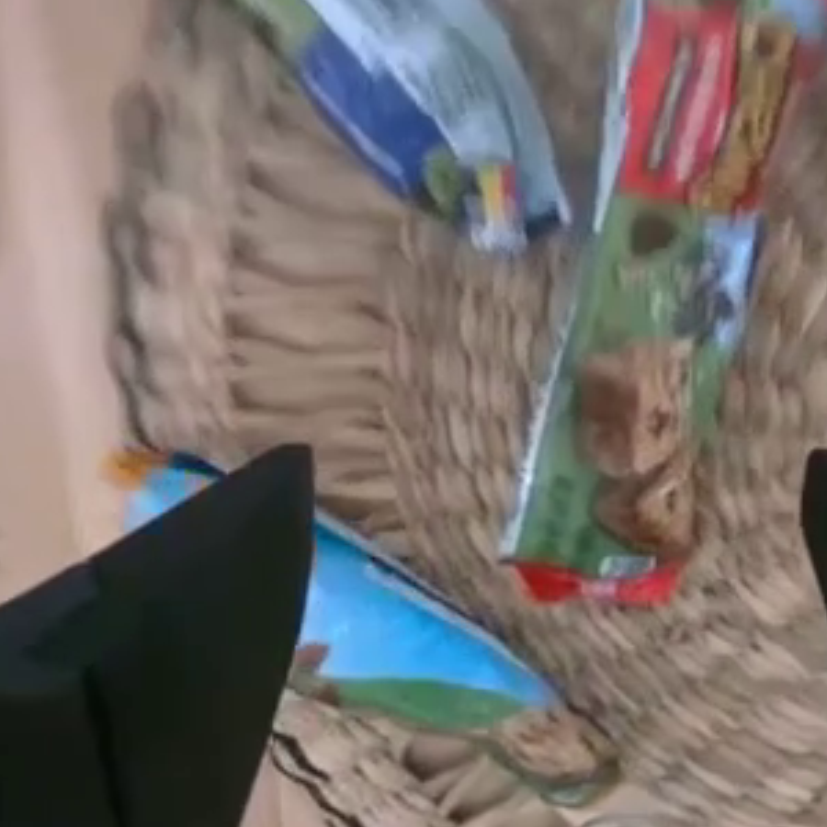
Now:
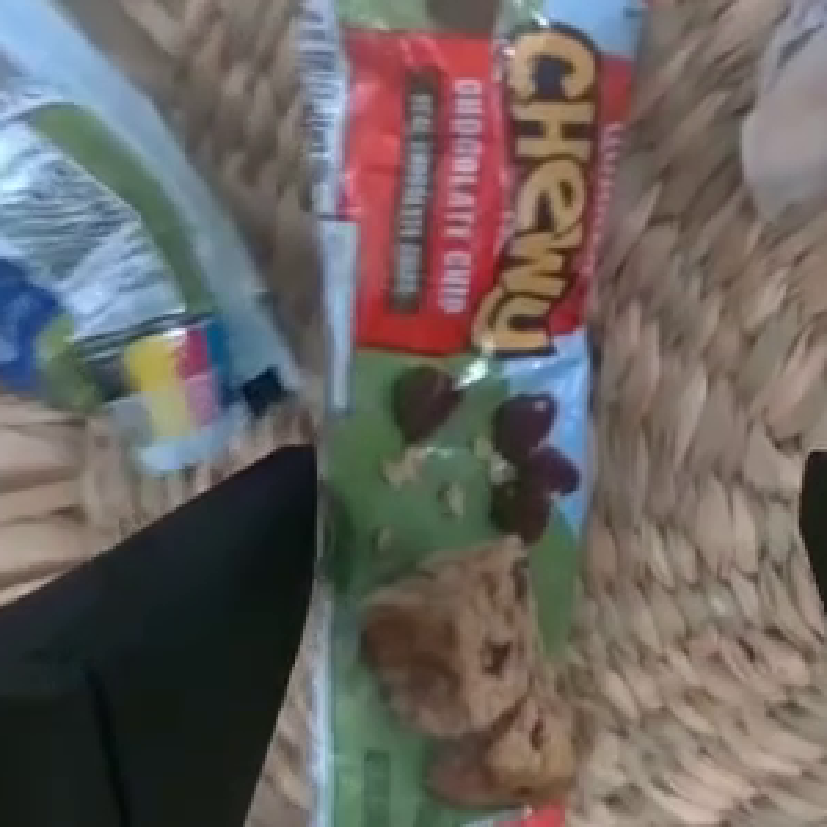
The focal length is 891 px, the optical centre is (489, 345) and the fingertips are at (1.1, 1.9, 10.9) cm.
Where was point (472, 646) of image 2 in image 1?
[645, 410]
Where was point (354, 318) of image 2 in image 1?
[616, 176]
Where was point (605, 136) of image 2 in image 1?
[792, 90]
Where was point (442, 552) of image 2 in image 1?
[640, 338]
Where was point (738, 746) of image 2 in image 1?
[805, 563]
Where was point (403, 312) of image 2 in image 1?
[650, 175]
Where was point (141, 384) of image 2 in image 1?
[483, 191]
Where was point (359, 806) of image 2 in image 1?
[544, 520]
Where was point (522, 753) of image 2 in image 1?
[659, 508]
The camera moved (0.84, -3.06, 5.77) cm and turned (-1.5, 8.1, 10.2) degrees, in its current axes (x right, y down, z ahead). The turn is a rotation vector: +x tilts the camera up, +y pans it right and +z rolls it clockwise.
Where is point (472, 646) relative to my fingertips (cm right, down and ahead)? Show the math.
Match in image 1: (645, 410)
Lens distortion: small
With the camera's turn undone = (645, 410) rotated by (1.5, -8.1, -10.2) degrees = (525, 369)
Disparity in y = 369 - 646 = -277 px
Pixels from centre = 369 - 345 = 24 px
Depth = (focal length · move down - pixels from centre · move ahead) / disparity = (891 · (-3.06) - 24 · 5.77) / (-277) = (-2726.46 - 138.48) / (-277) = -2864.94 / (-277) = 10.3 cm
Right of the camera = (x - centre x) · depth / focal length = (472 - 489) · 10.3 / 891 = -0.2 cm
Down from the camera = (y - centre y) · depth / focal length = (646 - 345) · 10.3 / 891 = 3.5 cm
From the fingertips = (right, down, depth) - fingertips = (-0.2, 3.5, 10.3) - (1.1, 1.9, 10.9) = (-1.3, 1.6, -0.6) cm
Would closing now pinch that exact spot? maybe
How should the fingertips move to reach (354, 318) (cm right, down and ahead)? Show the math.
Match in image 1: (616, 176)
Lens distortion: small
With the camera's turn undone = (616, 176) rotated by (1.5, -8.1, -10.2) degrees = (456, 145)
Disparity in y = 145 - 318 = -173 px
Pixels from centre = 145 - 345 = -200 px
Depth = (focal length · move down - pixels from centre · move ahead) / disparity = (891 · (-3.06) - (-200) · 5.77) / (-173) = (-2726.46 - (-1154)) / (-173) = -1572.46 / (-173) = 9.1 cm
Right of the camera = (x - centre x) · depth / focal length = (354 - 489) · 9.1 / 891 = -1.4 cm
Down from the camera = (y - centre y) · depth / focal length = (318 - 345) · 9.1 / 891 = -0.3 cm
From the fingertips = (right, down, depth) - fingertips = (-1.4, -0.3, 9.1) - (1.1, 1.9, 10.9) = (-2.5, -2.2, -1.8) cm
Would closing now pinch that exact spot? no
